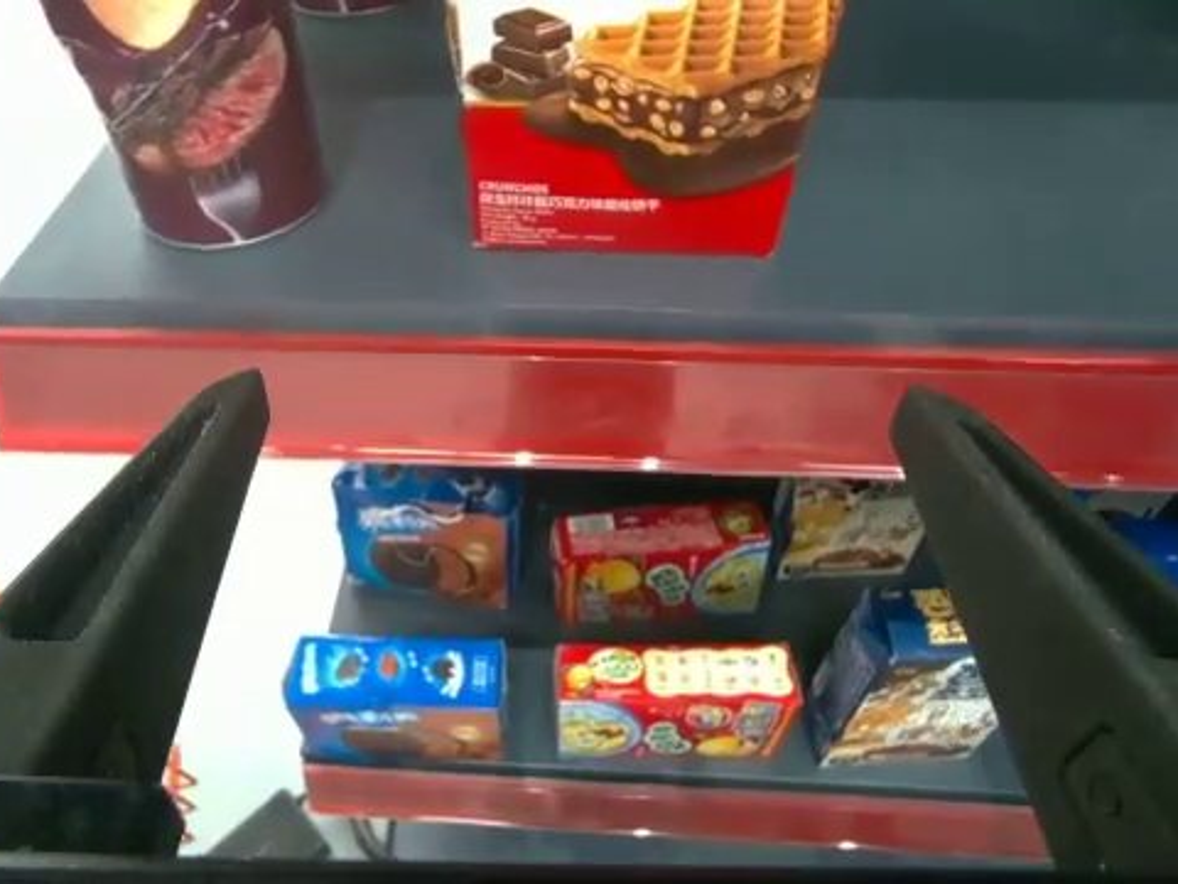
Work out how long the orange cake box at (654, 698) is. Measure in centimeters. Around 15.0 centimetres.
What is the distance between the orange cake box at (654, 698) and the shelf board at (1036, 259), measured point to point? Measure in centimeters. Around 33.7 centimetres.
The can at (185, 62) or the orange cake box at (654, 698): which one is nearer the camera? The can.
